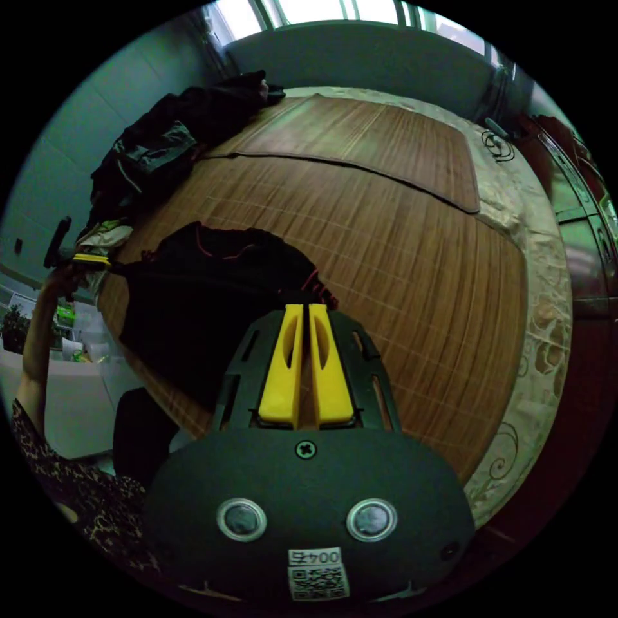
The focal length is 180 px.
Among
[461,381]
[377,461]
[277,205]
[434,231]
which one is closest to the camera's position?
[377,461]

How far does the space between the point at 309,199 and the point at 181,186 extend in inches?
20.29

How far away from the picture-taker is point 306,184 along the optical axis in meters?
0.349

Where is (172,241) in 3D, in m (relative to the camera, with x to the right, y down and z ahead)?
(-0.371, -0.192, 0.372)

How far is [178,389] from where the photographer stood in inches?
11.95

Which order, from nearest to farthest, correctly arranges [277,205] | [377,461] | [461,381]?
[377,461]
[461,381]
[277,205]

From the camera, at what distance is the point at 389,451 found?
0.042 meters

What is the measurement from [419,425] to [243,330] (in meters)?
0.347

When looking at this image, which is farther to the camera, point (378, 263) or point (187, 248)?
point (187, 248)

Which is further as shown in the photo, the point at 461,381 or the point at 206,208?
the point at 206,208

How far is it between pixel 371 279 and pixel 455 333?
0.601ft

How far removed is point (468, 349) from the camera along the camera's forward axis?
9.58 inches

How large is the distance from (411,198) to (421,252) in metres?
0.139

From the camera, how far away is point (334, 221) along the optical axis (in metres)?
0.321

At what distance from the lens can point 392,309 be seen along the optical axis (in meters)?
0.277

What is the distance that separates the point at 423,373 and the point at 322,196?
1.287ft

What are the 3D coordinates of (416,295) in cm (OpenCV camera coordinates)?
(18.1, -2.9, 27.6)

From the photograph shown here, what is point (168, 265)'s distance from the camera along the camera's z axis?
360 mm

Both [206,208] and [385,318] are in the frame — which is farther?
[206,208]

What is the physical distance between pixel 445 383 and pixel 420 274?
0.197 meters

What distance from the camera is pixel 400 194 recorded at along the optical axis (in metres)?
0.313

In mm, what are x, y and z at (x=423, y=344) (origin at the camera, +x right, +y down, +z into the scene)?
(187, 52, 260)

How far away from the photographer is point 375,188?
1.060 ft
